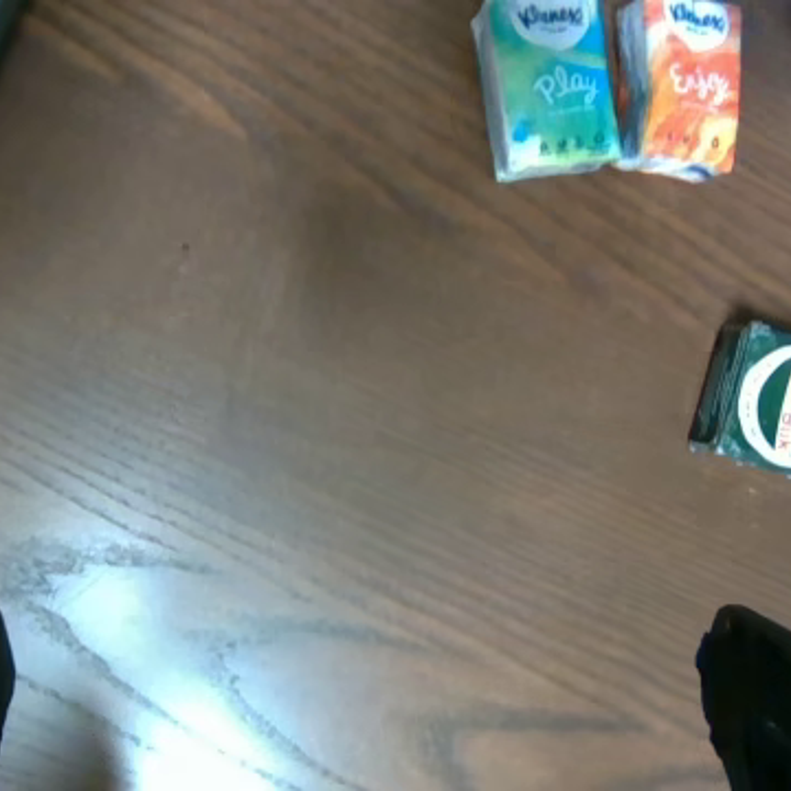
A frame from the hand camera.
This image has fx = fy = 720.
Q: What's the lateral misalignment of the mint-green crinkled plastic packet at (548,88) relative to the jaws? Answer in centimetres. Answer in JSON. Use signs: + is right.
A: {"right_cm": 8.3}
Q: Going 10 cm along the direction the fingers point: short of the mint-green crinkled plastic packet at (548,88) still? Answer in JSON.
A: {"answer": true}
